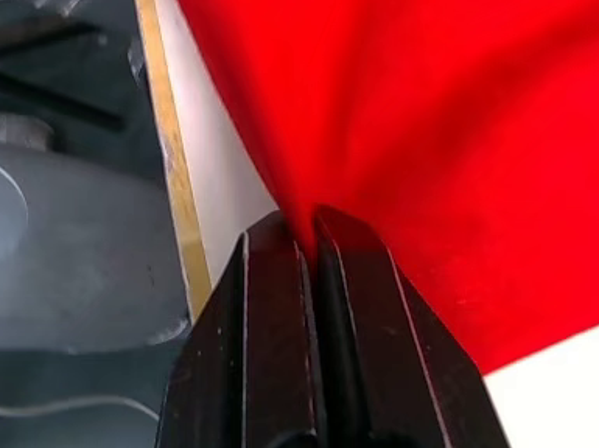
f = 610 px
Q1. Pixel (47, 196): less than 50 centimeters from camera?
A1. yes

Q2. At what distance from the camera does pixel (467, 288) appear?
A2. 10.7 centimeters

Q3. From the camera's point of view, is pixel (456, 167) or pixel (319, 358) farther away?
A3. pixel (456, 167)

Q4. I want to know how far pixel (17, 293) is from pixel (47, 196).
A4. 4.4 centimeters

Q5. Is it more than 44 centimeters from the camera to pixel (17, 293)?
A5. no

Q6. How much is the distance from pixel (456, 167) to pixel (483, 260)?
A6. 1.7 centimeters

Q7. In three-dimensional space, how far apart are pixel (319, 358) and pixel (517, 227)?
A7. 5.3 centimeters

